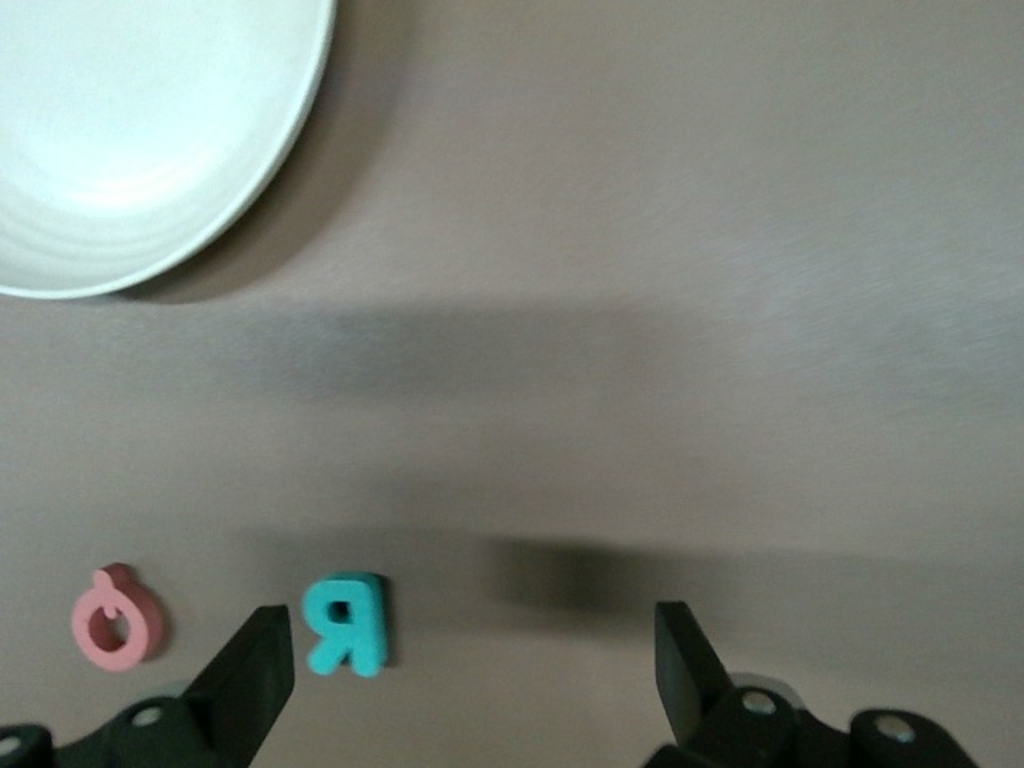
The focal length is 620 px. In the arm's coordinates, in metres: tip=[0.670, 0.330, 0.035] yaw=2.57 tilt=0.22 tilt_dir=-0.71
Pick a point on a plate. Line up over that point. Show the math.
Plate: at (154, 112)
Where the gripper would land: (507, 559)
Offset right in the image ≈ -0.120 m
Offset up in the image ≈ 0.149 m
Image right, in the arm's axes = (cos(yaw), sin(yaw)) = (cos(2.57), sin(2.57)) = (-0.841, 0.541)
Image up, in the arm's axes = (-sin(yaw), cos(yaw)) = (-0.541, -0.841)
Move = offset right · image right + offset up · image up = -0.120 · (-0.841, 0.541) + 0.149 · (-0.541, -0.841) = (0.020, -0.190) m
New position = tip + move = (0.670, 0.330) + (0.020, -0.190) = (0.690, 0.140) m
Distance to move = √(0.020² + (-0.190)²) = 0.191 m
Lined up to begin with (within 0.02 m)? 0.191 ≥ 0.02, so no
